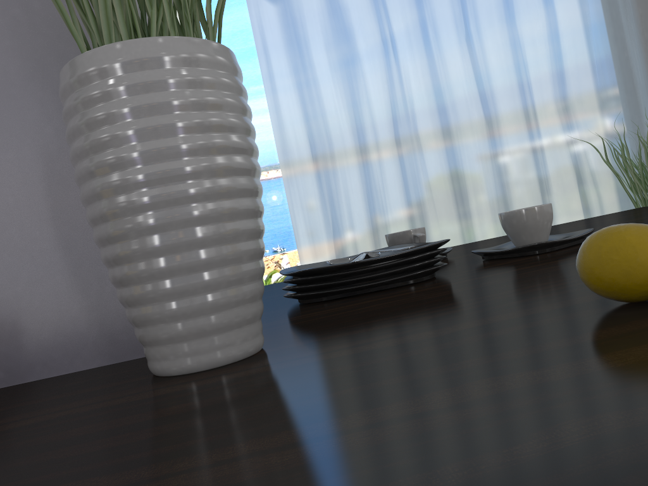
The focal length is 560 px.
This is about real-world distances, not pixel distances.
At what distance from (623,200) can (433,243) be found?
3492 millimetres

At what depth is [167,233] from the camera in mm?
402

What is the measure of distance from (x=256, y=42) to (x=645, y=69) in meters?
2.62

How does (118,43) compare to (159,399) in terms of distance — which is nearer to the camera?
(159,399)

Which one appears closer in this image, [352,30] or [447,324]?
[447,324]

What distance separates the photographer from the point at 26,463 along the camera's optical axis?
276 millimetres

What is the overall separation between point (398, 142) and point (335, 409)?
3.41 m

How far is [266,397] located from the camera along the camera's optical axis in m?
0.31

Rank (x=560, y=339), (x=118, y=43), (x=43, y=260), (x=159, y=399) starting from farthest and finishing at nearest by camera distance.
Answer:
(x=43, y=260), (x=118, y=43), (x=159, y=399), (x=560, y=339)

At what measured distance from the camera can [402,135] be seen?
359 centimetres

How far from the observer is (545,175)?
12.2 feet

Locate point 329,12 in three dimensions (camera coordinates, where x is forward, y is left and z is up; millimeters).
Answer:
(3539, -34, 1454)

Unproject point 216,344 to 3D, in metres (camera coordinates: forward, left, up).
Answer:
(0.42, 0.08, -0.08)

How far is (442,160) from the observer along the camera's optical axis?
3.58 metres

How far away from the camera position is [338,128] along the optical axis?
3564mm

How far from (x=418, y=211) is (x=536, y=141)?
3.03 feet

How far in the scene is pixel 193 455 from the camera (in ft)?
0.78

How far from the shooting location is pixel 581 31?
3700 mm

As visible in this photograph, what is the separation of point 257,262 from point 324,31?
337 cm

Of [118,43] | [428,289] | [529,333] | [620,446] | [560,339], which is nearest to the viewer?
[620,446]

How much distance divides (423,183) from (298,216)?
0.84m

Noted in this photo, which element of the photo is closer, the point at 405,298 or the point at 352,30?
the point at 405,298

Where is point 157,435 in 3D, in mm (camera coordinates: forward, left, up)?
(279, 82, -96)
